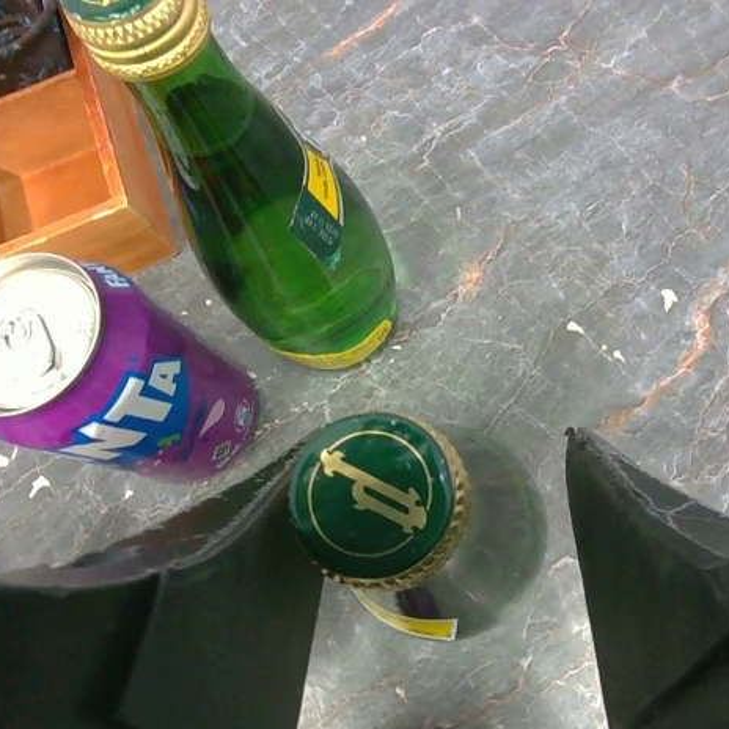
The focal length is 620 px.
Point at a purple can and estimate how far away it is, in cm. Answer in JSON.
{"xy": [73, 368], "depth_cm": 18.3}
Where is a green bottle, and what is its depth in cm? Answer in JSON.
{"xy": [282, 228], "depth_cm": 18.8}
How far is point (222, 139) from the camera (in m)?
0.160
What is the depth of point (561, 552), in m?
0.089
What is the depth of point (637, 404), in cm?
28.0
